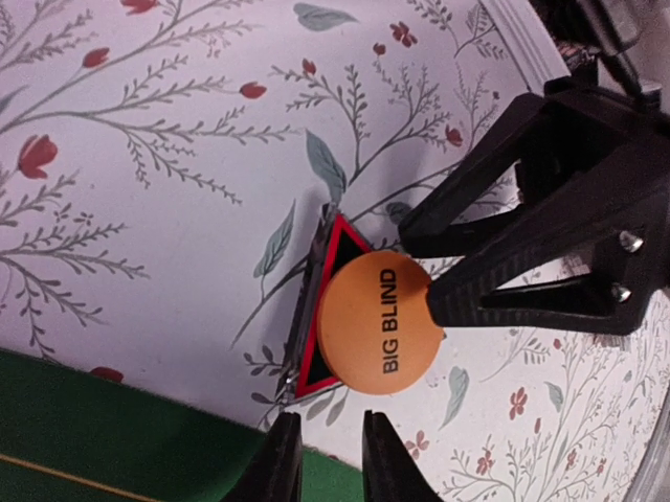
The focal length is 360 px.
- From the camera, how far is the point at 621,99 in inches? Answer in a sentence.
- It's roughly 3.7 inches from the lens.
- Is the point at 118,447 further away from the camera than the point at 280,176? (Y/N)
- N
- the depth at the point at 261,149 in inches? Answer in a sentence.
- I'd estimate 4.7 inches.
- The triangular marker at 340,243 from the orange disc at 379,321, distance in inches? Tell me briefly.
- Straight line: 1.1 inches.
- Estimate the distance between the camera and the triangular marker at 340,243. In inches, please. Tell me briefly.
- About 4.5 inches.
